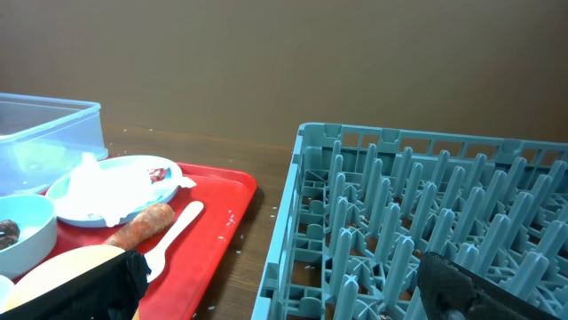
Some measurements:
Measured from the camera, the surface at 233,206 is 43 centimetres away.
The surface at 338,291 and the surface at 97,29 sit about 71 centimetres from each other.
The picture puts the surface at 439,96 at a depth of 53 centimetres.
